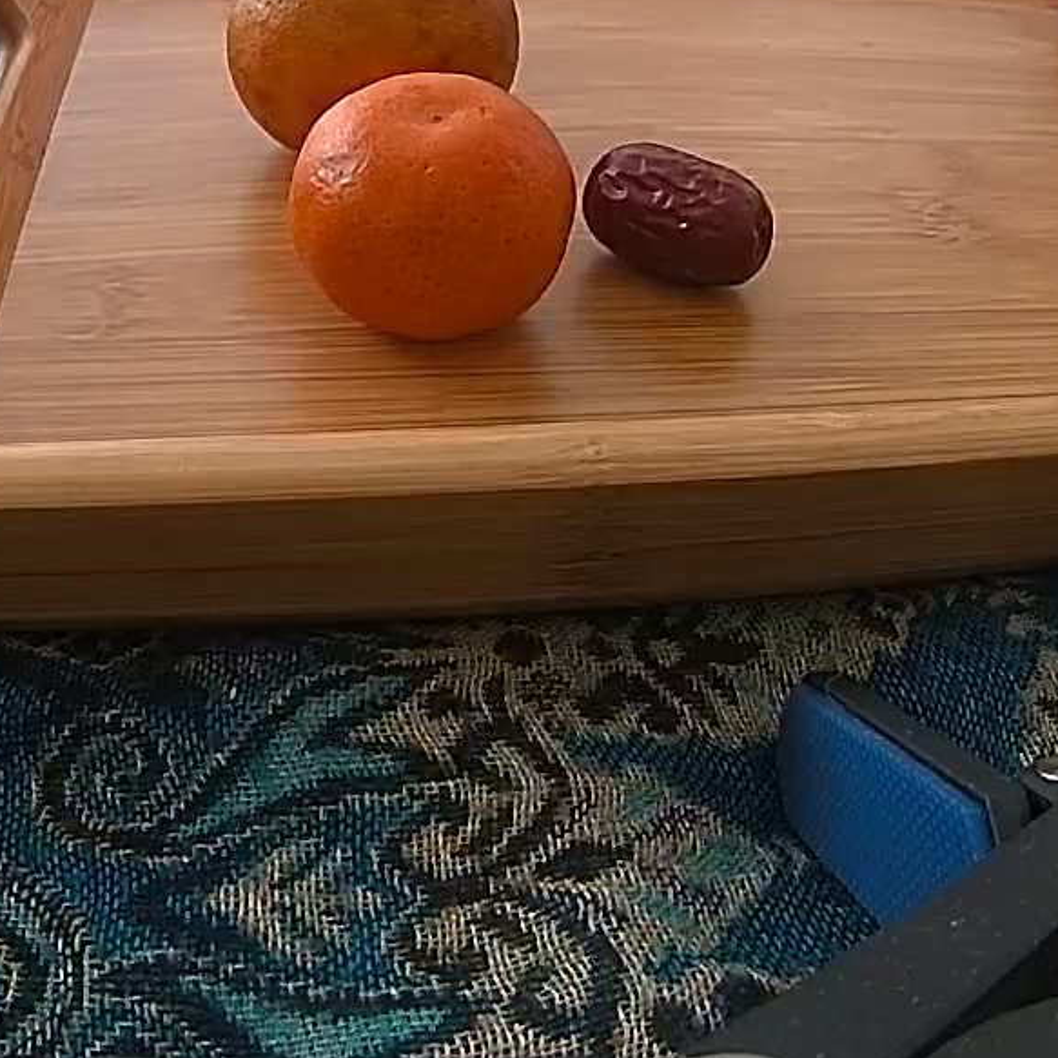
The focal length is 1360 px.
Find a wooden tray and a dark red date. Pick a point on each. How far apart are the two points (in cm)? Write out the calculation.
Wooden tray: pixel (55, 382), depth ~ 19.5 cm
Dark red date: pixel (679, 218), depth ~ 20.5 cm
Difference across the image ~ 9.7 cm
Depth difference = 20.5 - 19.5 = 1.0 cm
Straight-line distance = sqrt(difference across the image**2 + depth difference**2) = sqrt(9.7**2 + 1.0**2) = 9.8 cm
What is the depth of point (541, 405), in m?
0.190
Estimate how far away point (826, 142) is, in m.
0.257
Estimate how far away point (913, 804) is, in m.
0.110
